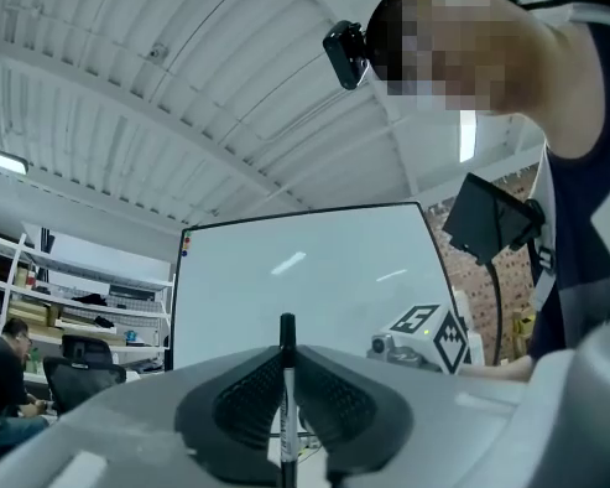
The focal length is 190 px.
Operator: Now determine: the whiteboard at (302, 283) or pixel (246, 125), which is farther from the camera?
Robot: pixel (246, 125)
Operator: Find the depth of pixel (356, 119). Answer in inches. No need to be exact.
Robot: 63
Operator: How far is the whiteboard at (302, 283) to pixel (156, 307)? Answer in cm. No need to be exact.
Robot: 276
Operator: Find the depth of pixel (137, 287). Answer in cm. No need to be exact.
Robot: 201
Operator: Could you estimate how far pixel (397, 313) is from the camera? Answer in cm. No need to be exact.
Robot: 65
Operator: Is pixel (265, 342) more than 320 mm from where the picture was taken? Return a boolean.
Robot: true
